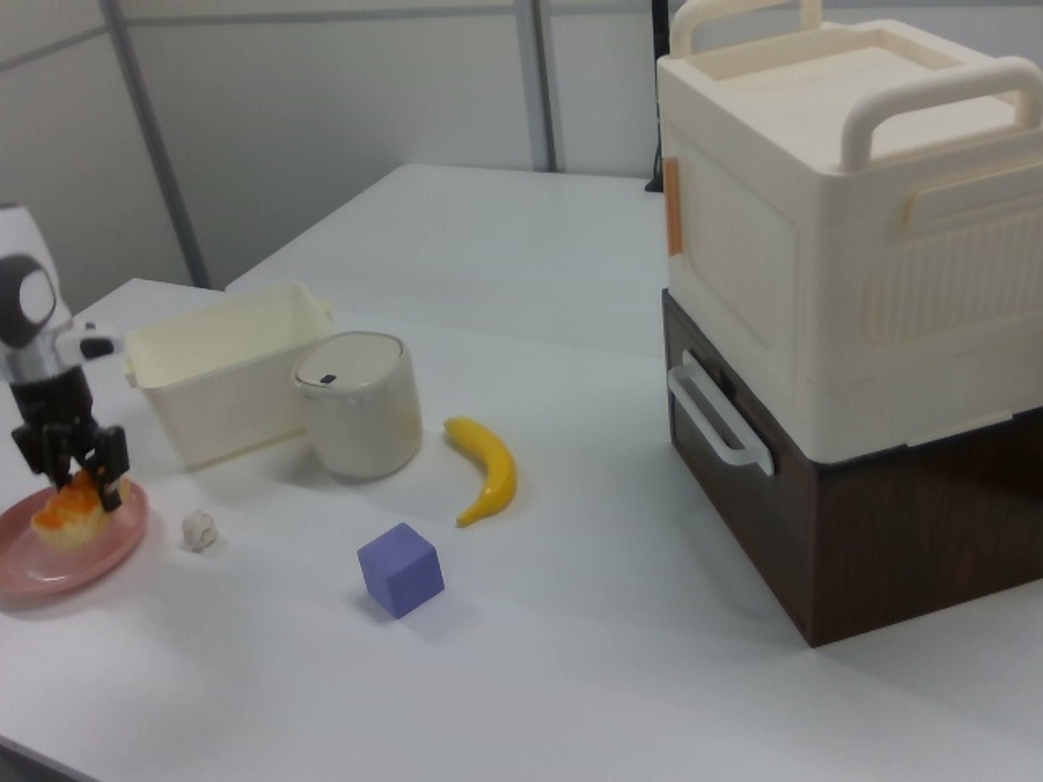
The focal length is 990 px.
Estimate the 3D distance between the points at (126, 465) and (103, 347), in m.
0.139
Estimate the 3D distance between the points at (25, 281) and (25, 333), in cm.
5.0
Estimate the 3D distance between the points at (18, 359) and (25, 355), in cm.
0.8
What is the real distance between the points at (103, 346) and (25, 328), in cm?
12.3
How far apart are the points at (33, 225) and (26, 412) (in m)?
0.201
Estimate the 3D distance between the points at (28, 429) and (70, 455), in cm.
6.3
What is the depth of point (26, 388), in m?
1.049
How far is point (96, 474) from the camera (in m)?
1.104
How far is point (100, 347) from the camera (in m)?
1.061
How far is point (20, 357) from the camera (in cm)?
102.1
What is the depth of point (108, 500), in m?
1.123
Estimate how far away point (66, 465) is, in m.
1.144
